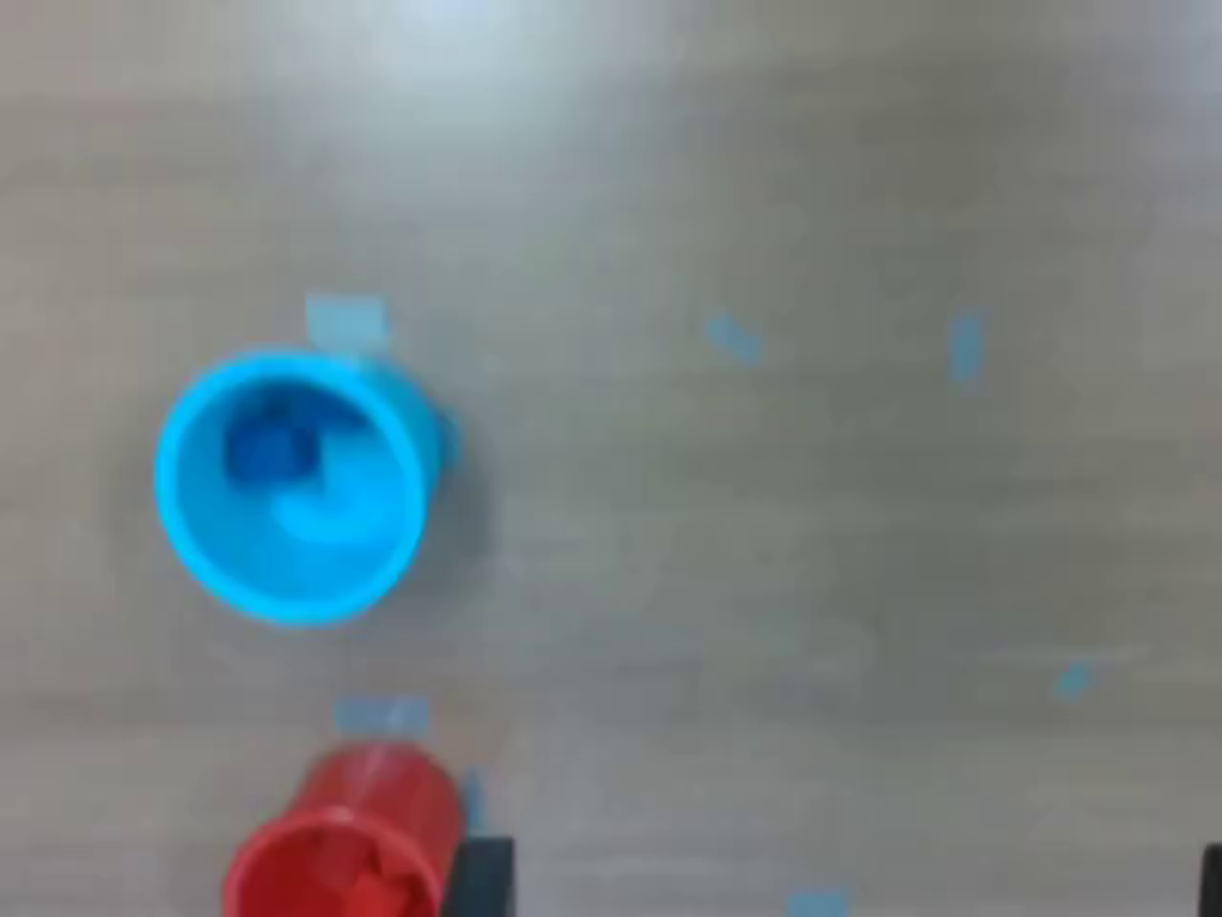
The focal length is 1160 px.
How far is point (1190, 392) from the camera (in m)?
0.472
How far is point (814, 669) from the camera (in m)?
0.514
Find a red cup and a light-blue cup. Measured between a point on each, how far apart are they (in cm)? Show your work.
Red cup: pixel (340, 864), depth ≈ 54.4 cm
Light-blue cup: pixel (302, 545), depth ≈ 49.5 cm
Gap across the image ≈ 15.1 cm
Depth gap = 54.4 − 49.5 = 4.9 cm
Total distance = √(gap across the image² + depth gap²) = √(15.1² + 4.9²) = 15.9 cm
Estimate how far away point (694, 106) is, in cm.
45.2
